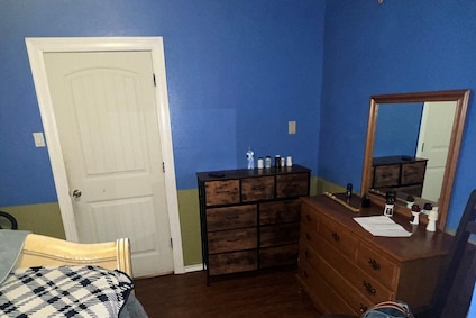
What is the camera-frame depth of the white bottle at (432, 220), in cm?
153.2
